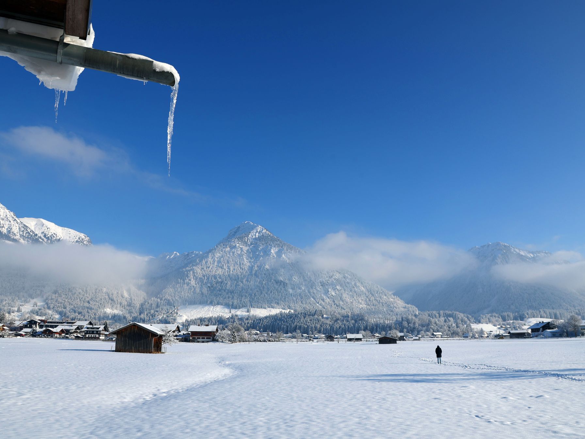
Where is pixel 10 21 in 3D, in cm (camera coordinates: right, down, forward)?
(-207, -146, 271)

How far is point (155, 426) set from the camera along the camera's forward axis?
1171cm

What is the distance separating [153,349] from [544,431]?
49906 millimetres

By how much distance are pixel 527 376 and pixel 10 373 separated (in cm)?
3219

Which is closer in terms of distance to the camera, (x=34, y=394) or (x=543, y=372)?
(x=34, y=394)

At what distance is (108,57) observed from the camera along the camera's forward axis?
2744mm

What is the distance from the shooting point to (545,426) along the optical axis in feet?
35.6

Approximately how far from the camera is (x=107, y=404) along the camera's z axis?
594 inches

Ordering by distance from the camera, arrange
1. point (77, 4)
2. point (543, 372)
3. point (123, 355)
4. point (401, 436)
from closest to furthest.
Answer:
point (77, 4), point (401, 436), point (543, 372), point (123, 355)

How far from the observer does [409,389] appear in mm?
18021

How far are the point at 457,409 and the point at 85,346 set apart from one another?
6992cm

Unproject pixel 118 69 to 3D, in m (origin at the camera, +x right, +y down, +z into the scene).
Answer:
(-1.33, -1.14, 2.79)

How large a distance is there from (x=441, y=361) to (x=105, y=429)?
31.5 meters

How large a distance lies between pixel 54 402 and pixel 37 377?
28.8 feet

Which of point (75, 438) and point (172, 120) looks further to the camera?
point (75, 438)

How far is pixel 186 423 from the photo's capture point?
39.5 ft

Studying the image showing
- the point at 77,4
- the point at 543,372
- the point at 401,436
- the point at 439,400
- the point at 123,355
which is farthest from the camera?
the point at 123,355

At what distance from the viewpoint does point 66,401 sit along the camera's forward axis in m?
15.5

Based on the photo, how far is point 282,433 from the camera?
1080cm

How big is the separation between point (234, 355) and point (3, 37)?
5397 centimetres

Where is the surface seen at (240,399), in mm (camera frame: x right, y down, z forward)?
(-2304, 7981, 16101)

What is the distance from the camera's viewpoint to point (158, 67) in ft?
9.44

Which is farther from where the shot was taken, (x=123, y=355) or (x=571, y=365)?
(x=123, y=355)
